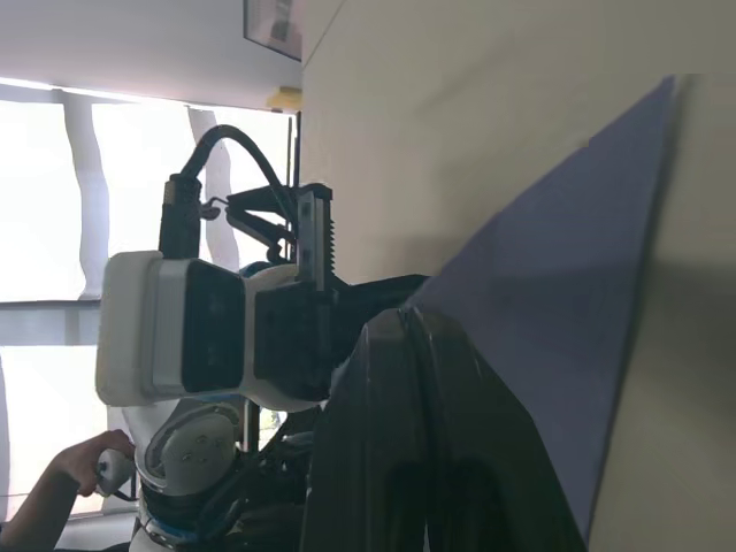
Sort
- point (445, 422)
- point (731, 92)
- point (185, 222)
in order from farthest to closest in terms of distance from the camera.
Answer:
1. point (185, 222)
2. point (731, 92)
3. point (445, 422)

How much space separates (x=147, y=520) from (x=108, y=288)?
0.730 feet

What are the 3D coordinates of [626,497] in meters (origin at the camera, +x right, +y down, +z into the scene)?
(0.066, 0.058, 0.113)

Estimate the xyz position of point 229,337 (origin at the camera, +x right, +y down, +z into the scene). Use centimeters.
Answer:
(-4.7, 2.2, 15.2)

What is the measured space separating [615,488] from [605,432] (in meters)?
0.01

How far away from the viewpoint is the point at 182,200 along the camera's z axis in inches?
5.95

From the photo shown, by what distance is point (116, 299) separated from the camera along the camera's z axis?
0.13 meters

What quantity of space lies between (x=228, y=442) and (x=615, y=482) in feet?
0.73

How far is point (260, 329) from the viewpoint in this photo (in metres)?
0.16

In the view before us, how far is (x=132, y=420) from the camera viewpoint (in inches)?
9.80

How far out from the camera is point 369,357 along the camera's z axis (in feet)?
0.24

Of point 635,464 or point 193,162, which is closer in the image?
point 635,464

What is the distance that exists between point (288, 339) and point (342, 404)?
100 millimetres

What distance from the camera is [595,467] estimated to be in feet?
0.39

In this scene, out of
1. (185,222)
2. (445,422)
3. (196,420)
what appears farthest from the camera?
(196,420)

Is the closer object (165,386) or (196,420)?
(165,386)

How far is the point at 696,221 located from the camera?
0.329 feet

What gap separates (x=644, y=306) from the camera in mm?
109

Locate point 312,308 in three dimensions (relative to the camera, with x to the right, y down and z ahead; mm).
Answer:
(-21, 14, 165)

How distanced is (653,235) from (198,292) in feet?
0.41

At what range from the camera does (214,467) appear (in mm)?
273

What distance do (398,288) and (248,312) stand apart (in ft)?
0.18

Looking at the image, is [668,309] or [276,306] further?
[276,306]
